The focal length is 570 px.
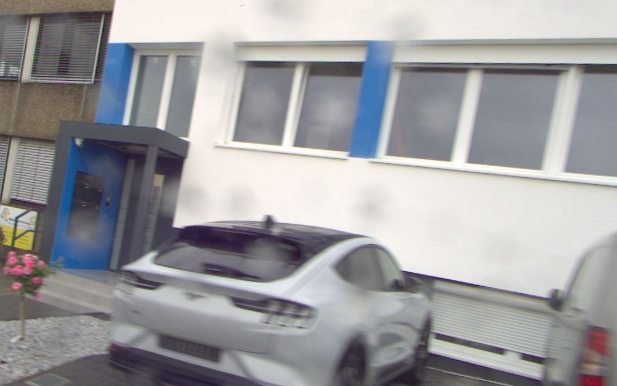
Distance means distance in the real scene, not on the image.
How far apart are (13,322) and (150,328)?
12.7ft

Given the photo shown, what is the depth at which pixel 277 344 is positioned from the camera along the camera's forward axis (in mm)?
3518

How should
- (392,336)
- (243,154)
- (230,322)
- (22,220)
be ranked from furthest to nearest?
(22,220) > (243,154) > (392,336) > (230,322)

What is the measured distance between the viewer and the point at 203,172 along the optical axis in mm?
9793

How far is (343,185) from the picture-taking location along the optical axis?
887 centimetres

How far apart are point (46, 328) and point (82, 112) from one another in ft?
27.4

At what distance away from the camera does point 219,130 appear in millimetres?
9802

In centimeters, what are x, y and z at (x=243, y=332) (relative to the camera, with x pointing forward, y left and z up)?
(355, 41, -85)

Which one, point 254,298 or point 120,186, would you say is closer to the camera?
point 254,298

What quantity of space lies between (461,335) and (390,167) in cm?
250

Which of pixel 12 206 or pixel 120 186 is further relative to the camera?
pixel 12 206

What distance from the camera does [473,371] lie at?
25.9ft

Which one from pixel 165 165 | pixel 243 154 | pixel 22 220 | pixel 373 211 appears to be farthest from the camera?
pixel 22 220

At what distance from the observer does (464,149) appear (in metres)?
8.66

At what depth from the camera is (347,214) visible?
882 centimetres

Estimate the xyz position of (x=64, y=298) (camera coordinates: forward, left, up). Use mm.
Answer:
(8844, 4035, -1658)

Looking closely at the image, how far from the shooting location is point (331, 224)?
886cm

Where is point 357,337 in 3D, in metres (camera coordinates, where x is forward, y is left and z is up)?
(4.05, -0.34, -0.98)

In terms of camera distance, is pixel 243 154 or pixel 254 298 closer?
pixel 254 298

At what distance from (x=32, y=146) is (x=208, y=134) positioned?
7.32 meters

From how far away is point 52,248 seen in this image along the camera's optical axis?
31.1 feet

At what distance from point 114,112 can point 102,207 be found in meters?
1.76

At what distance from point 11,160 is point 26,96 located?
1732 millimetres
